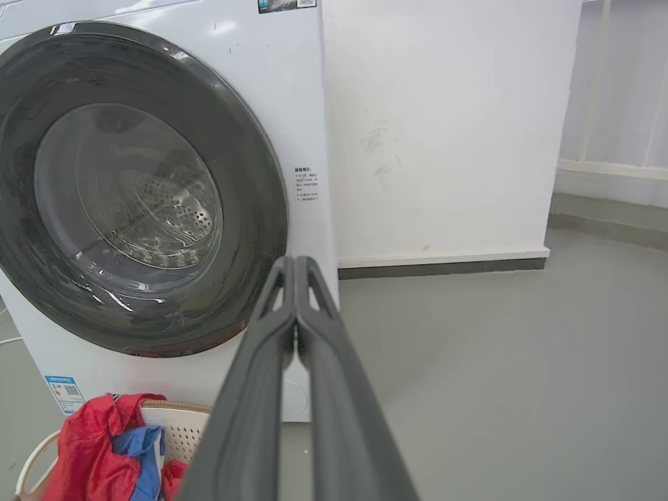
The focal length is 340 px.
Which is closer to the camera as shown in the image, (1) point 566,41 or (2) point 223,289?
(2) point 223,289

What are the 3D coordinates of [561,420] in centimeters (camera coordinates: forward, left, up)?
(69.3, -42.9, -32.2)

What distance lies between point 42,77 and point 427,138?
2.992ft

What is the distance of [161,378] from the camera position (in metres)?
0.617

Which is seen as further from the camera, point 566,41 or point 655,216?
point 655,216

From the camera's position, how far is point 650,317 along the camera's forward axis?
3.109 ft

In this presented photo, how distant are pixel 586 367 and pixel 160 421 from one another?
0.889 metres

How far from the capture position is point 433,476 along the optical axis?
1.981ft

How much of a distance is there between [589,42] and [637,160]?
0.478 m

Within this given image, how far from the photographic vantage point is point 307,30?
0.388m

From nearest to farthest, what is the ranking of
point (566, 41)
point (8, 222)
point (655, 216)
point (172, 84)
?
point (172, 84) → point (8, 222) → point (566, 41) → point (655, 216)

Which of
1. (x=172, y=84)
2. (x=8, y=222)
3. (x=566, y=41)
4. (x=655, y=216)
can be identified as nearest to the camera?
(x=172, y=84)

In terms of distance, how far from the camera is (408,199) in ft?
3.619

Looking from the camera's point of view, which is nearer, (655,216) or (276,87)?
(276,87)

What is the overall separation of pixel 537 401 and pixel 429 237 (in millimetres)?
552

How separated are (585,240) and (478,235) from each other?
1.715ft

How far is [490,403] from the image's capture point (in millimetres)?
736

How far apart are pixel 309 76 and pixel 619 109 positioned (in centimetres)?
147.9

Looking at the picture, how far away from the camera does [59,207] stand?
19.92 inches

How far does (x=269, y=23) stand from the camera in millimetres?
384

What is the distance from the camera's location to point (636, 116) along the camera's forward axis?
1.341 meters

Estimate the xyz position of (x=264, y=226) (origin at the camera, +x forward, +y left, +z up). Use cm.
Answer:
(44.4, 9.1, 3.2)

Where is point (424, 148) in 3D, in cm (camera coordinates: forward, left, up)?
(103.9, -25.9, 29.8)
